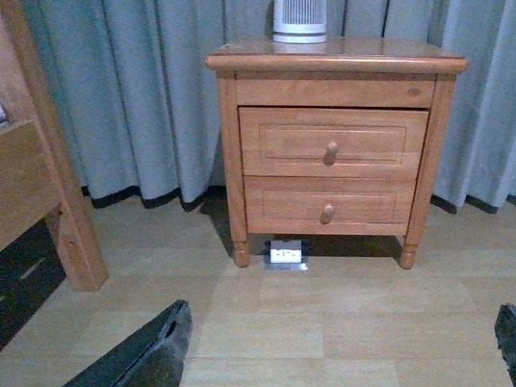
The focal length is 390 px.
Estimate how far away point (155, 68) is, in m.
0.978
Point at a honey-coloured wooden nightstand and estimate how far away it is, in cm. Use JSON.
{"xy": [334, 124], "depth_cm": 75.3}
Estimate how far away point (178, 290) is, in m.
0.896
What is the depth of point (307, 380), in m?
0.686
